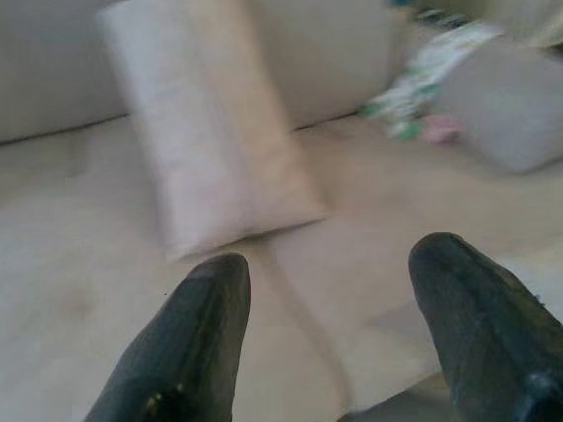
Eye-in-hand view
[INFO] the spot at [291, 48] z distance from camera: 97.4 cm
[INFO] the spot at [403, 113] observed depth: 104.7 cm
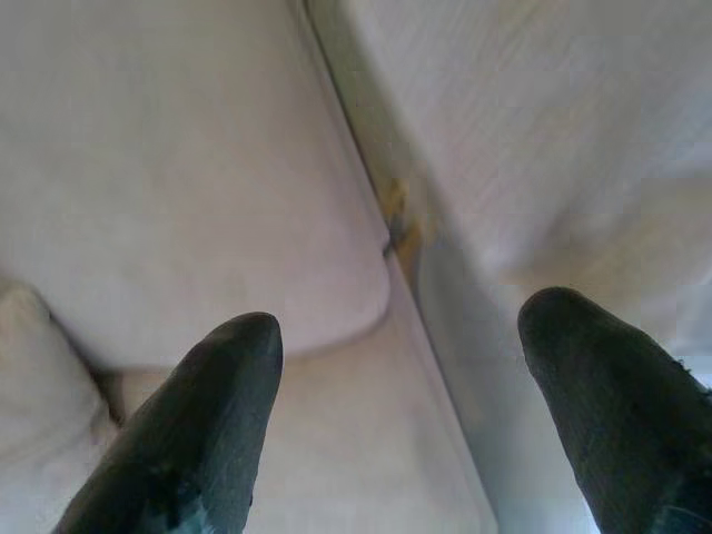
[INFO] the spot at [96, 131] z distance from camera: 31.2 cm
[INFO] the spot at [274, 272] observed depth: 34.3 cm
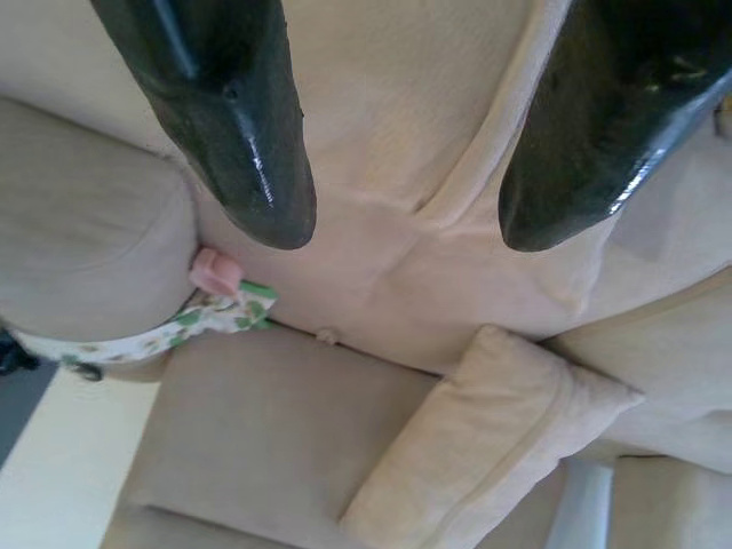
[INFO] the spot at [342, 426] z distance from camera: 93.3 cm
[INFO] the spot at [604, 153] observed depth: 6.4 cm
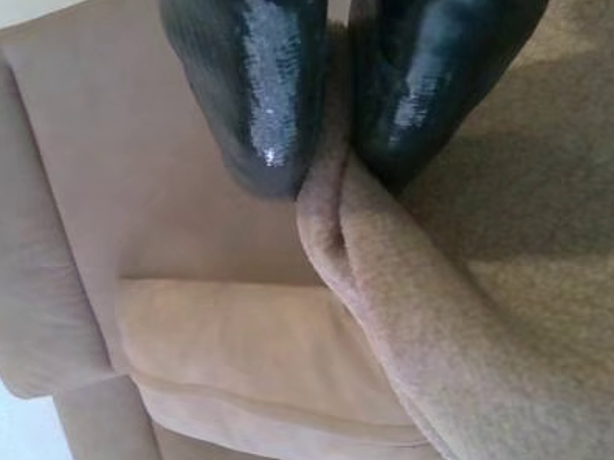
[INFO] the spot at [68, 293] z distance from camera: 99.5 cm
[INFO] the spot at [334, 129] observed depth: 8.2 cm
